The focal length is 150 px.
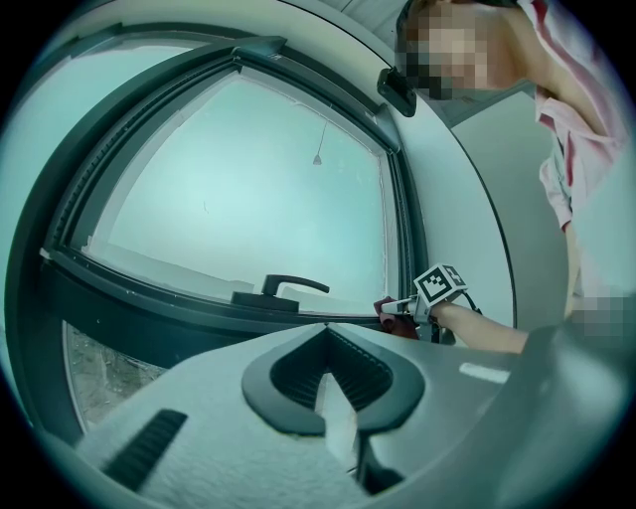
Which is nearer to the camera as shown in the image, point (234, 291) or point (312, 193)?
point (234, 291)

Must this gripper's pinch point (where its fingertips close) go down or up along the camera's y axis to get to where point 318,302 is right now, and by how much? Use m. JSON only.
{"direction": "down", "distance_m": 0.064}

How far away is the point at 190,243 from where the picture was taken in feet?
0.726

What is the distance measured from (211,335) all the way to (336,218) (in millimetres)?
385

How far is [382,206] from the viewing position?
57.7 cm

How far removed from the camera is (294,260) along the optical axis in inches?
12.81

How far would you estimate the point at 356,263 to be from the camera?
428mm

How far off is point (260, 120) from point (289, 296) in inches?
19.92

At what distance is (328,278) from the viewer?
0.365 metres

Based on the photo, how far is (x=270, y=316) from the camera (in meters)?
0.215

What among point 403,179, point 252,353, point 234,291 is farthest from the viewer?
point 403,179

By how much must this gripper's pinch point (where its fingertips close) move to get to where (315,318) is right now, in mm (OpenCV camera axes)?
(-18, 68, 151)

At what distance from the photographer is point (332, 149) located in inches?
19.20

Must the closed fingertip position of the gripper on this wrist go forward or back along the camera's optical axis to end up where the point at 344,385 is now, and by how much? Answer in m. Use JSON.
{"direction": "back", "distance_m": 0.026}

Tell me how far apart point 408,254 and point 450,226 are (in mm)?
194

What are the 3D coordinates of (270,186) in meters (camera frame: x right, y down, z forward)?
(-0.118, -0.156, 0.330)

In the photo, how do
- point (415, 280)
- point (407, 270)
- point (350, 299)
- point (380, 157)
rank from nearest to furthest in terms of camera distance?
point (415, 280) → point (350, 299) → point (407, 270) → point (380, 157)

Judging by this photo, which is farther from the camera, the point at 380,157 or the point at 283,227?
the point at 380,157

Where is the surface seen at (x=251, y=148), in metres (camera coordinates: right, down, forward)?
(-0.176, -0.265, 0.322)

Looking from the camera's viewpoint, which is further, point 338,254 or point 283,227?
point 338,254

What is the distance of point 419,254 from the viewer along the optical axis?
0.456 meters

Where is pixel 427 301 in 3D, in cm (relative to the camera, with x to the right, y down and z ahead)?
(20.3, 9.5, 24.3)

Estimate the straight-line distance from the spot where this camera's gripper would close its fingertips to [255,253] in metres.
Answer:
0.227

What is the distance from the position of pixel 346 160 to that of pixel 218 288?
574 millimetres

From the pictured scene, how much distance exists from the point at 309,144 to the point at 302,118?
5.74 inches

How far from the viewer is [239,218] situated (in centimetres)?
28.0

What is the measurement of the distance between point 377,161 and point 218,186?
0.703 metres
